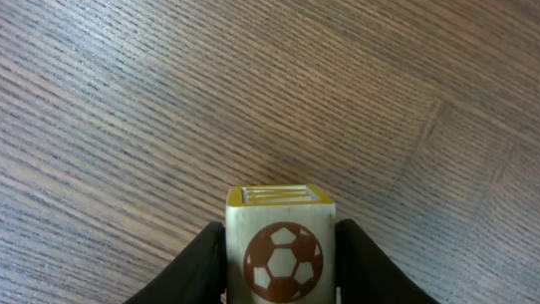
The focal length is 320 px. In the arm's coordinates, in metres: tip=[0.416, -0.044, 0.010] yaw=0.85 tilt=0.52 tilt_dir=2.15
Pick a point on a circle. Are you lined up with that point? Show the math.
Circle: at (283, 265)
Spot straight below the gripper: (279, 239)
Gap right in the picture ≈ -0.001 m
Gap up in the picture ≈ 0.000 m
Picture right, in the arm's axes = (cos(yaw), sin(yaw)) = (cos(0.85), sin(0.85)) = (0.660, 0.751)
Picture up, in the arm's axes = (-sin(yaw), cos(yaw)) = (-0.751, 0.660)
Move = gap right × picture right + gap up × picture up = -0.001 × (0.660, 0.751) + 0.000 × (-0.751, 0.660) = (-0.001, -0.001) m
Target = tip + move = (0.416, -0.044) + (-0.001, -0.001) = (0.415, -0.045) m
Distance to move = √((-0.001)² + (-0.001)²) = 0.001 m
Lined up (within 0.02 m)? 0.001 < 0.02, so yes
